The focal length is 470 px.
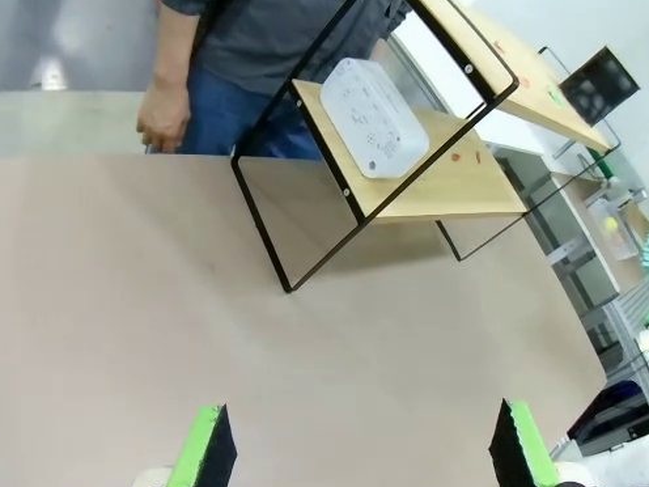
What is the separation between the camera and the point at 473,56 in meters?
0.382

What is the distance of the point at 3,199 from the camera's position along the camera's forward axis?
444 millimetres

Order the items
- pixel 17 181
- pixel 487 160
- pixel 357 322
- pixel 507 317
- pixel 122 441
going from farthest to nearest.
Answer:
1. pixel 507 317
2. pixel 487 160
3. pixel 357 322
4. pixel 17 181
5. pixel 122 441

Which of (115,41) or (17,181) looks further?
(115,41)

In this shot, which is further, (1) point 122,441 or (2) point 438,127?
(2) point 438,127

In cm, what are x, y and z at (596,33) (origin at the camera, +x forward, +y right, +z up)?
(298.1, 204.6, 168.1)

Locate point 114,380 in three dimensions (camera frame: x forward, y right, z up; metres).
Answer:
(0.411, -0.204, -0.127)

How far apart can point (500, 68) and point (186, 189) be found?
16.08 inches

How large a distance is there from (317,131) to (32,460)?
442 millimetres

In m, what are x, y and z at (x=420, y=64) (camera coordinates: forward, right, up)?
(1.080, 0.228, 0.438)

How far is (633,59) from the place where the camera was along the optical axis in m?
3.343

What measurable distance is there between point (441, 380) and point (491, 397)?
0.380 ft

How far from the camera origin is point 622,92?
1.845 ft

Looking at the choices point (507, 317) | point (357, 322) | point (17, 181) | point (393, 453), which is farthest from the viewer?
point (507, 317)

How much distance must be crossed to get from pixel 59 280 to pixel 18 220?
0.293 ft

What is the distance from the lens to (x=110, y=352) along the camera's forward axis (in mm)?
425

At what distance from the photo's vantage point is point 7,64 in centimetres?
156.9

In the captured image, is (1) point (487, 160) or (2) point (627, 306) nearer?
(1) point (487, 160)

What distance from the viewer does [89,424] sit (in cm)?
37.2

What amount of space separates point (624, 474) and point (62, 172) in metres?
1.126

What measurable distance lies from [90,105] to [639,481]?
2153 millimetres

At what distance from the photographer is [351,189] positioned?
1.619 feet

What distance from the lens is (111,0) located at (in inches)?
85.16
